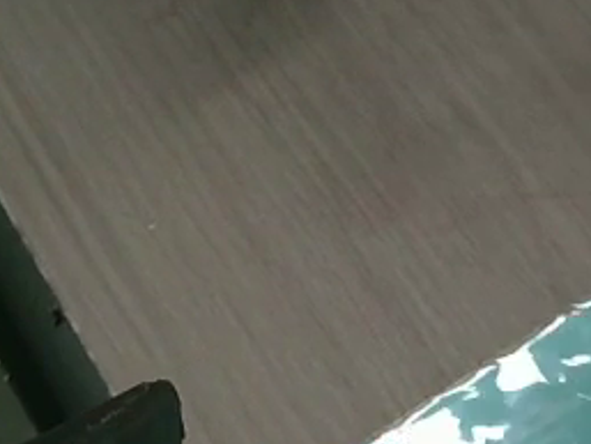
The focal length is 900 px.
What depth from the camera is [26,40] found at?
0.444 m

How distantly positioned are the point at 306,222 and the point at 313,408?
0.075 m

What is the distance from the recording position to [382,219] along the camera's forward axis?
354 millimetres

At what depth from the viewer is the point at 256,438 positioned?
37.1cm

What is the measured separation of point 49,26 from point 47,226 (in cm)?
9.1

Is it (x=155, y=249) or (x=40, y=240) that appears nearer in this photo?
(x=155, y=249)

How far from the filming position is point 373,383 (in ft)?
1.147

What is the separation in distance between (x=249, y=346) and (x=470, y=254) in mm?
101

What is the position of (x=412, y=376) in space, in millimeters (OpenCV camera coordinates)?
(45, 59, 342)

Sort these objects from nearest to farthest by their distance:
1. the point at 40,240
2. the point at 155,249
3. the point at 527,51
the point at 527,51, the point at 155,249, the point at 40,240

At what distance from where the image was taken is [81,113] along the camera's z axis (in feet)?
1.398

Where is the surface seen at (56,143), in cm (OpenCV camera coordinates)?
(-10.5, -3.4, 43.1)

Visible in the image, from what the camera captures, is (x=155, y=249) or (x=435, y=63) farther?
(x=155, y=249)

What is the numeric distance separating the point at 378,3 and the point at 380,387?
15.2 cm

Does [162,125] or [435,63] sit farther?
[162,125]

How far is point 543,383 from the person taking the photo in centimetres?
31.7

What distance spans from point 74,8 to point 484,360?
24.4 centimetres

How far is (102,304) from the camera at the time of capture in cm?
41.2

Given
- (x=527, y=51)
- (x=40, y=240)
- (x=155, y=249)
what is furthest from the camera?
(x=40, y=240)

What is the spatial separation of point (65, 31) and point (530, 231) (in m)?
0.233

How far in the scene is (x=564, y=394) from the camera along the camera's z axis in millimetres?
313

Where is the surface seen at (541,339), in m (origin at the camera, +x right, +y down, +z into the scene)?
(0.090, 0.043, 0.319)

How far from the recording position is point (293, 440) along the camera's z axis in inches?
14.29
